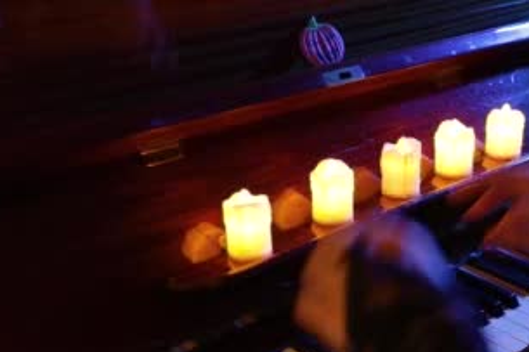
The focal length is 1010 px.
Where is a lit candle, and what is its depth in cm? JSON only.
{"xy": [247, 226], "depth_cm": 94.7}
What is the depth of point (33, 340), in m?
0.868
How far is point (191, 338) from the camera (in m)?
0.944
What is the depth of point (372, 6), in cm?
110.2
